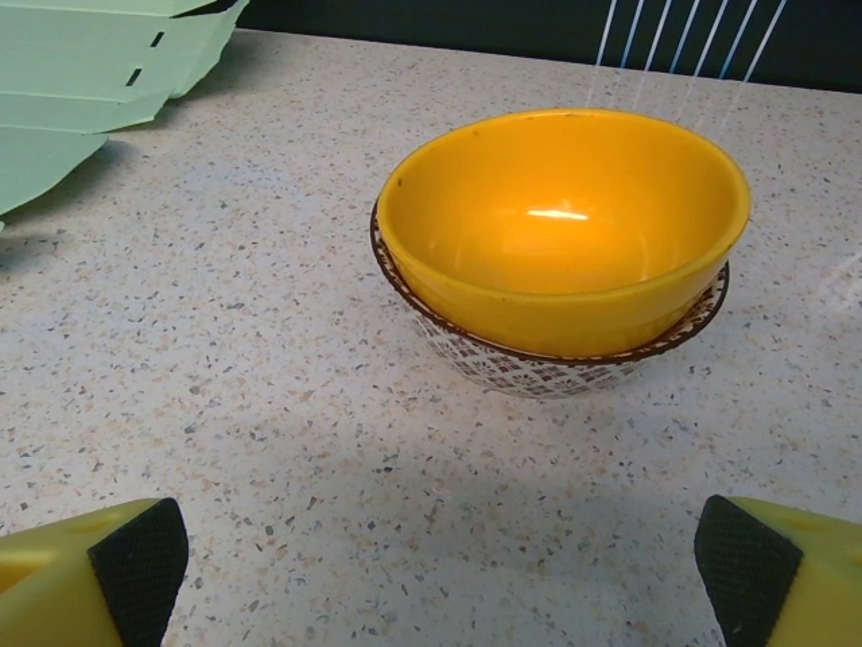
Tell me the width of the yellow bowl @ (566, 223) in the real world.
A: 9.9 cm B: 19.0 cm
A
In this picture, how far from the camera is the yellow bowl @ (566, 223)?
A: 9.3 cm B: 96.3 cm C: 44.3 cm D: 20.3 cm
D
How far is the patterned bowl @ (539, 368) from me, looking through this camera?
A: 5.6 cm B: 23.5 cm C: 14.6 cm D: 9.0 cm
C
